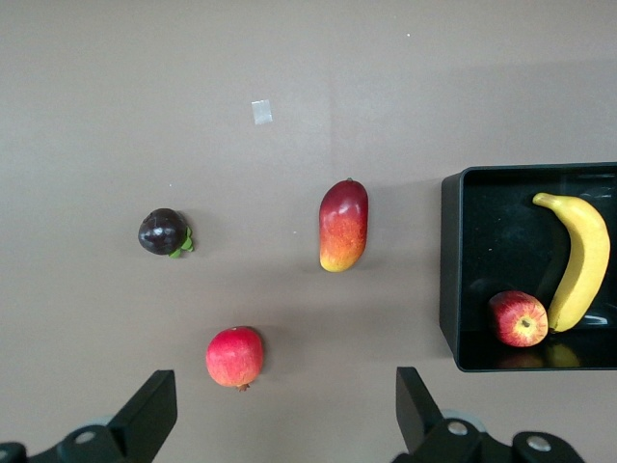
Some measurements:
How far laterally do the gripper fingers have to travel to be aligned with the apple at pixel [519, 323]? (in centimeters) right: 27.1 cm
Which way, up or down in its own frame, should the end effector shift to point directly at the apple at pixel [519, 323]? down
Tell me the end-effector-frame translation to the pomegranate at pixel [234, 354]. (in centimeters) left: 9.0 cm, down: 12.1 cm, forward: 31.3 cm
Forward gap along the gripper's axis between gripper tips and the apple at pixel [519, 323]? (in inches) 11.7 in
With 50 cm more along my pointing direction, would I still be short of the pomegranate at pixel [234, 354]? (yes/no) no
